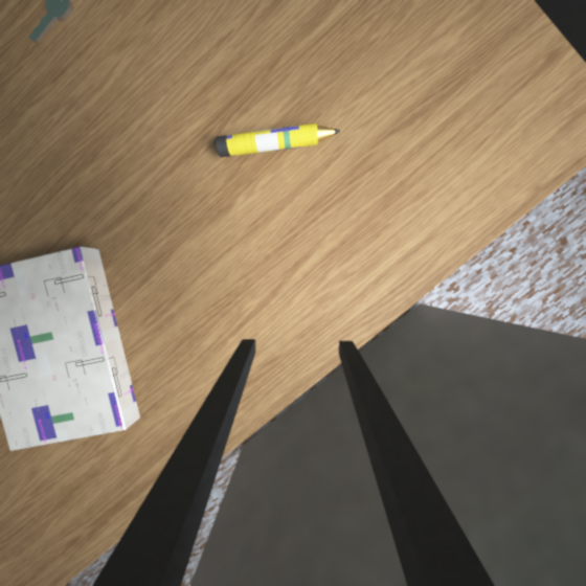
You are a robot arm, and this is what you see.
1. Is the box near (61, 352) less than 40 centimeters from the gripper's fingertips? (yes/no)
Yes.
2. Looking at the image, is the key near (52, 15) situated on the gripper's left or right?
Left.
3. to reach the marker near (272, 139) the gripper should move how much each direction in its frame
2.2 centimeters to the left; 11.8 centimeters up; 14.1 centimeters forward.
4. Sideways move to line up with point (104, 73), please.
18.1 centimeters to the left.
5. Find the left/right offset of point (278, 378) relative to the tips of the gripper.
1.8 centimeters to the left.
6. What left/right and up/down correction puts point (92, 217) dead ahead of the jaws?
19.8 centimeters to the left; 5.6 centimeters up.
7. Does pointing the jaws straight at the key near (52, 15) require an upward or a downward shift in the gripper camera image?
Up.
